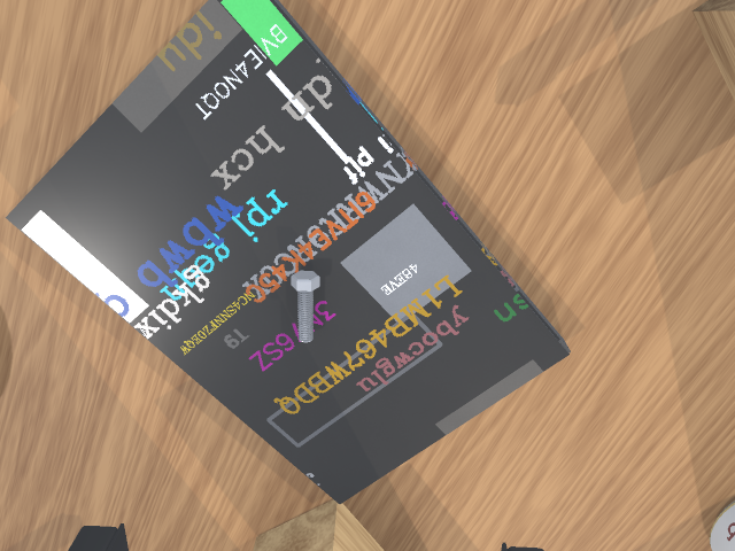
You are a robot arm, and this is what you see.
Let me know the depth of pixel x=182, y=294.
Depth: 228 mm.
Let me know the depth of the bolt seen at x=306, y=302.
Depth: 220 mm.
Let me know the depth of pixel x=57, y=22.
Depth: 199 mm.
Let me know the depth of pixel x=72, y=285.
Depth: 239 mm.
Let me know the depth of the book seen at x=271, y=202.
Depth: 212 mm.
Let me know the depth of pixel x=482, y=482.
Depth: 279 mm.
